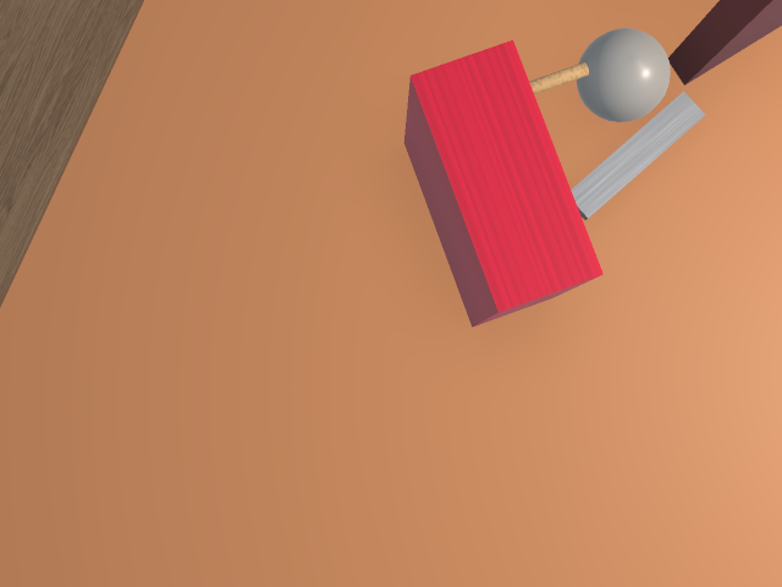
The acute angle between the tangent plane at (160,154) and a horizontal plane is 0 deg.
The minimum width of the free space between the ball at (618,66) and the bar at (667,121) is 0.007 meters.
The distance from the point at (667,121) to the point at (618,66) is 0.051 meters.
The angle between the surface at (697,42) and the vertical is 0 deg.
